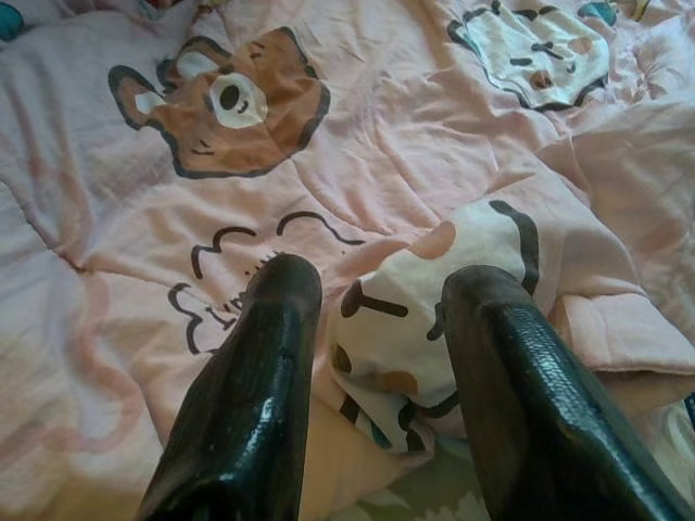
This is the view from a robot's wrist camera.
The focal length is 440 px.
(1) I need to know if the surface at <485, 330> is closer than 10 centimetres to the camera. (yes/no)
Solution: Yes
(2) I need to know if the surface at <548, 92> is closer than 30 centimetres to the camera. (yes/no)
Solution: No
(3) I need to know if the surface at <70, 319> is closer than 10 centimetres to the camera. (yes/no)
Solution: No
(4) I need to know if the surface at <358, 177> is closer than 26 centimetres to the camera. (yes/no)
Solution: No
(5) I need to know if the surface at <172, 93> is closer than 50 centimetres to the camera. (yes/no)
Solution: Yes
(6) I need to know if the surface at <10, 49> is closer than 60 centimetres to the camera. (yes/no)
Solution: Yes
